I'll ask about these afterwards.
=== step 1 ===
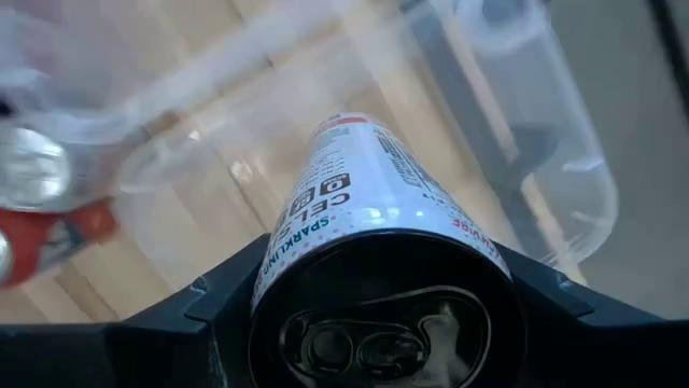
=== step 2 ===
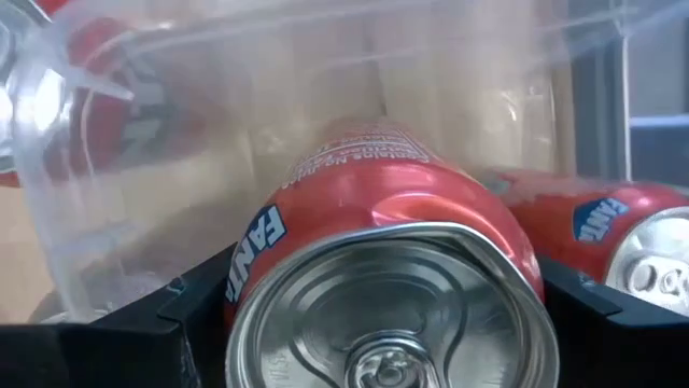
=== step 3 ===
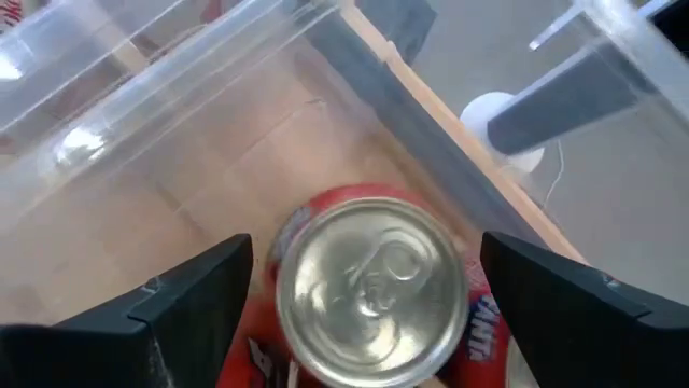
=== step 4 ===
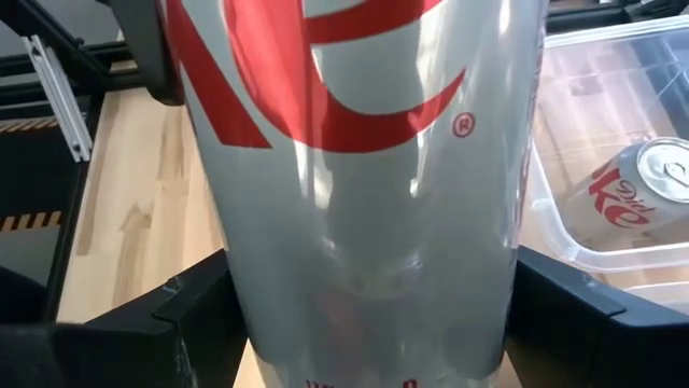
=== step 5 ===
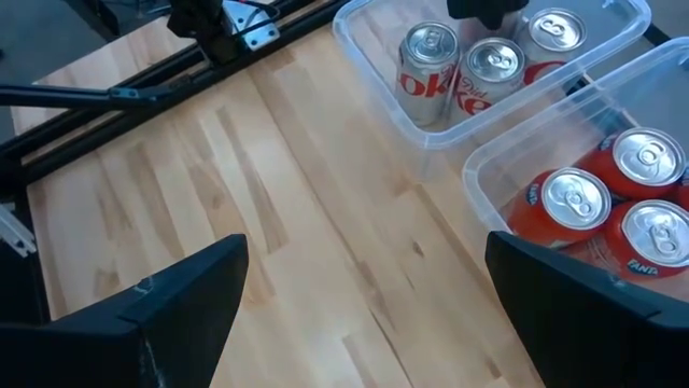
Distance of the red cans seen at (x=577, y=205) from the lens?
289 millimetres
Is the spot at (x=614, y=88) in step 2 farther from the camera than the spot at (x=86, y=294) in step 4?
nope
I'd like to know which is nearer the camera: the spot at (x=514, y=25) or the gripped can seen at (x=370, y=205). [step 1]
the gripped can seen at (x=370, y=205)
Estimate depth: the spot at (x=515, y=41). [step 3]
260 millimetres
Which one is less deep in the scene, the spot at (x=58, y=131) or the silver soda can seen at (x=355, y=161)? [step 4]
the silver soda can seen at (x=355, y=161)
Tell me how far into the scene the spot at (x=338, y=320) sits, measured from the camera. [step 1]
66 millimetres
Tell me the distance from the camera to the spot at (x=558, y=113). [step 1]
348 millimetres
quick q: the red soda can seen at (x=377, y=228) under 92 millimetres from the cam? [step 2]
yep
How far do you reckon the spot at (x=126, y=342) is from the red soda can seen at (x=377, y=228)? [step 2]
40 millimetres
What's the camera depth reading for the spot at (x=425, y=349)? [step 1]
68 millimetres
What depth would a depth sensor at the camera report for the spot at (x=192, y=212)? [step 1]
338 millimetres
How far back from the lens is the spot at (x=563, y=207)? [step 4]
365 millimetres
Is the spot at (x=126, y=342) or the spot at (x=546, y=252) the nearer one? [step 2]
the spot at (x=126, y=342)
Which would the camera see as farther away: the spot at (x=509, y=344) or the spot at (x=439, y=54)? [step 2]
the spot at (x=439, y=54)
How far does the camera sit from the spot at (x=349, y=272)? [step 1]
64 millimetres
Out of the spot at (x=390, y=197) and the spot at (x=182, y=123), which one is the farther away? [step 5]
the spot at (x=182, y=123)
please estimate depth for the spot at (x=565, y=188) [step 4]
389 millimetres
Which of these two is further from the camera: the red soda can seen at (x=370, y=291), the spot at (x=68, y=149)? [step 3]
the spot at (x=68, y=149)
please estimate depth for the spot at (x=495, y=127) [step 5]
303 millimetres
